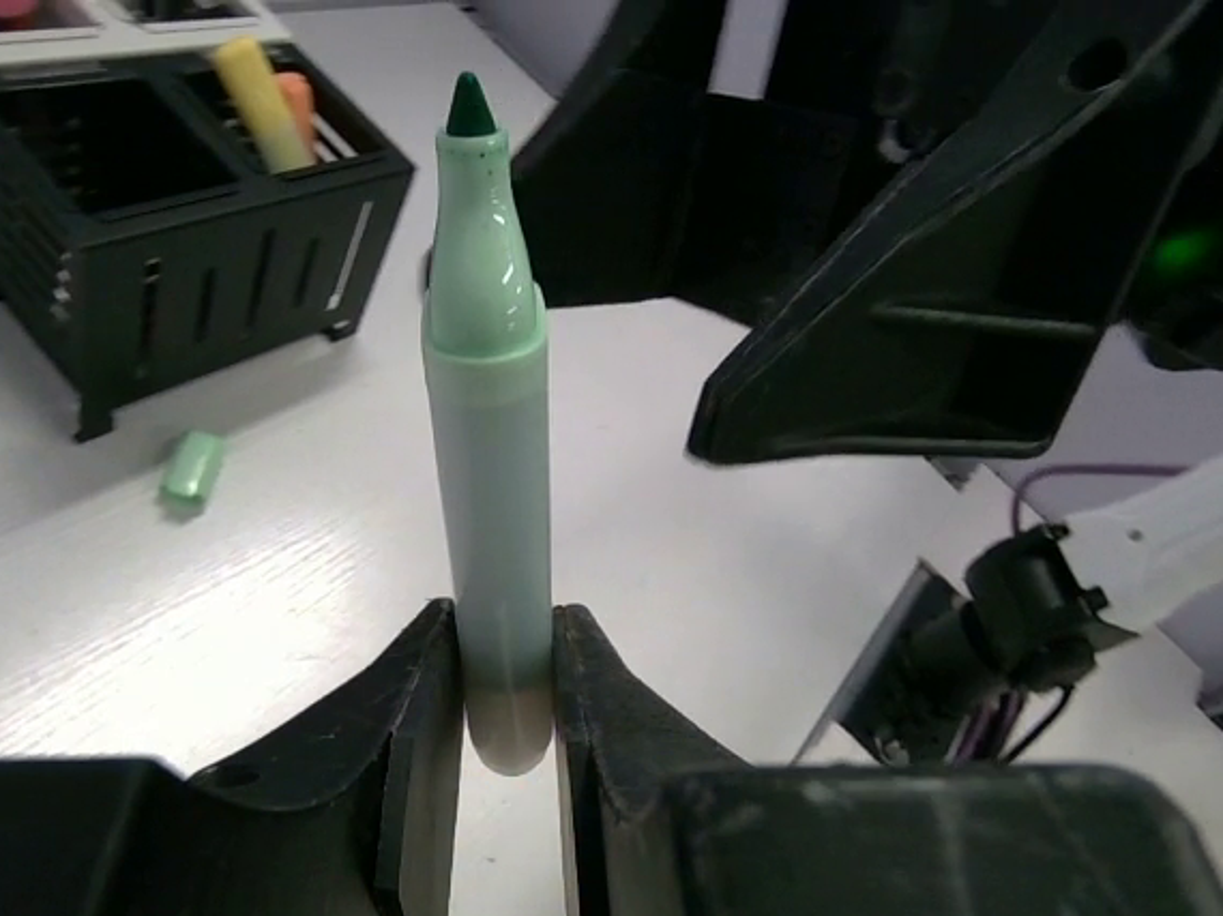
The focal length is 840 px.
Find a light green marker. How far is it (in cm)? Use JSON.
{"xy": [488, 430], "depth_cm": 9.6}
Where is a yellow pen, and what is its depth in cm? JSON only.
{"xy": [258, 97], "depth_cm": 42.0}
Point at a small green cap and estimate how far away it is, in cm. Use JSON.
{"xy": [189, 468], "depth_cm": 42.2}
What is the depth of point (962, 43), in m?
0.158
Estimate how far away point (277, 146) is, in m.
0.437
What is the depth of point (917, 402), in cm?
15.0
